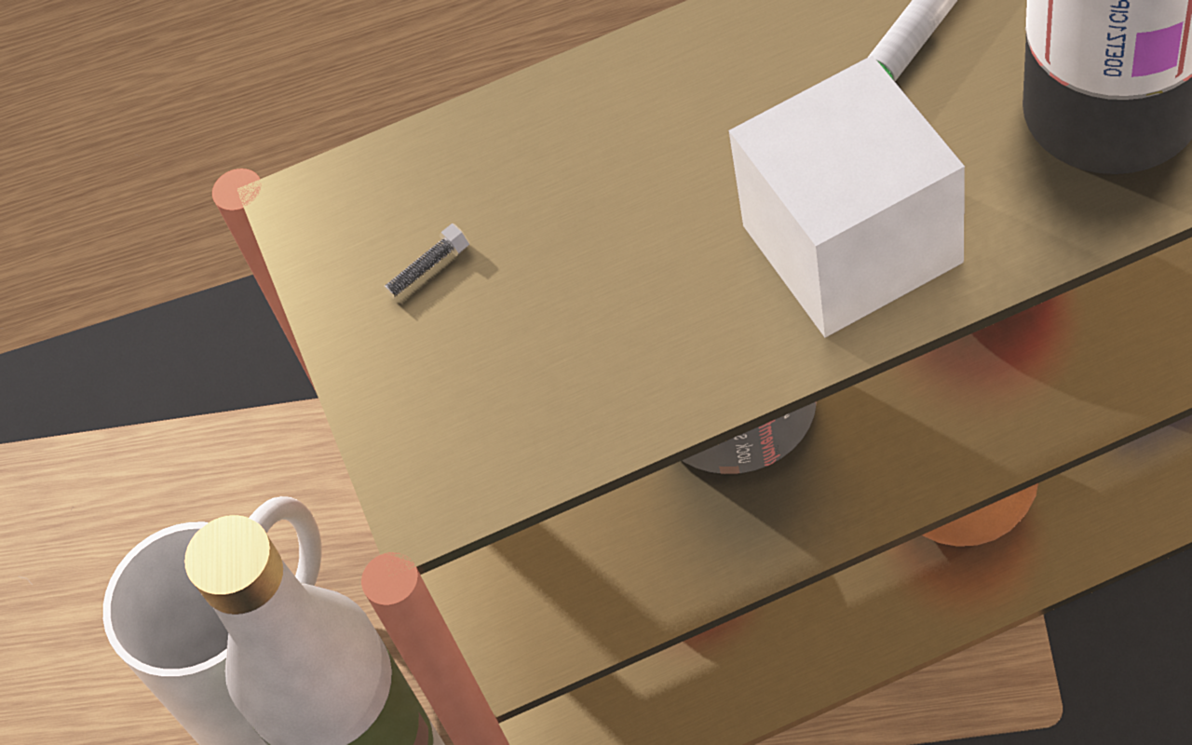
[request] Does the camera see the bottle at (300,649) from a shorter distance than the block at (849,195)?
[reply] Nope.
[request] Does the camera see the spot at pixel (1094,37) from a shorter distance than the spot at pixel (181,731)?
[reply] Yep.
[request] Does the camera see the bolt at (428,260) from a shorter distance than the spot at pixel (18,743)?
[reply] Yep.
